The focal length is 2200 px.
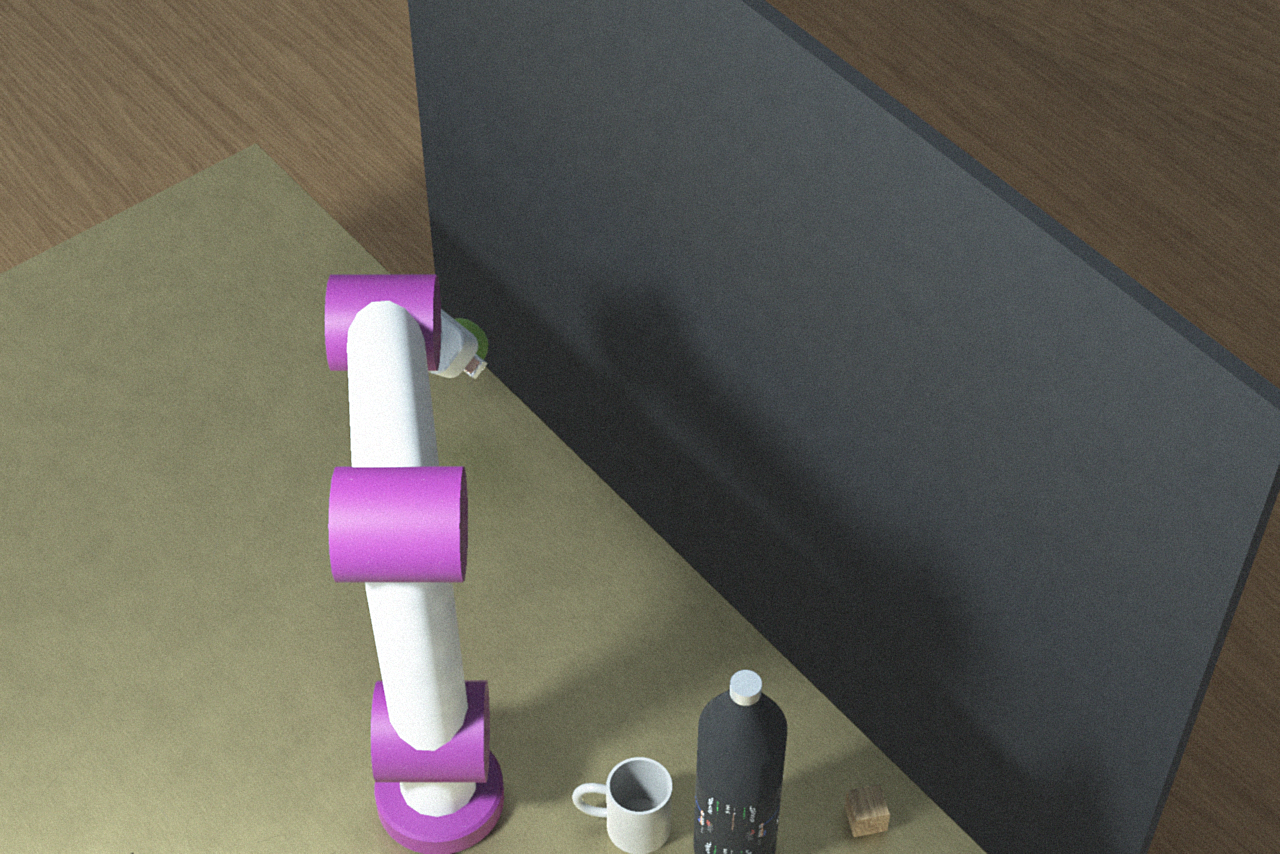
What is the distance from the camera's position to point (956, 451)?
2.512 meters

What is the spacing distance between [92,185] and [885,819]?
2538mm

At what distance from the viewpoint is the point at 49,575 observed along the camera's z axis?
256.2cm

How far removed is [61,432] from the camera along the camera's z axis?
2.701m

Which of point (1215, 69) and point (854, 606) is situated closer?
point (854, 606)

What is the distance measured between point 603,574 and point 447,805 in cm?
37.7

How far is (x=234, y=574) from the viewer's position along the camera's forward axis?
2564mm

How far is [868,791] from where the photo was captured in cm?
233.8

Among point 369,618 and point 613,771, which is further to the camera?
point 369,618

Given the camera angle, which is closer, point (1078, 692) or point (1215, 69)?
point (1078, 692)

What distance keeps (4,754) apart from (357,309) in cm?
63.3

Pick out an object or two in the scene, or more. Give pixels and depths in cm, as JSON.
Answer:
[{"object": "bottle", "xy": [739, 770], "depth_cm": 213.9}]

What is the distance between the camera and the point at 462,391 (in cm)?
274.5

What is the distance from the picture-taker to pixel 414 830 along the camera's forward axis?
7.577 ft

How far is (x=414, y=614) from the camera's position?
2008mm

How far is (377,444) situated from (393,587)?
13.8cm

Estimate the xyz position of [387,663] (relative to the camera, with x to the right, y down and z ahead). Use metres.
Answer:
(-0.241, 0.225, 2.097)

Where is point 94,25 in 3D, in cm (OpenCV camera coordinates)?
(-114.2, -84.1, 460.7)
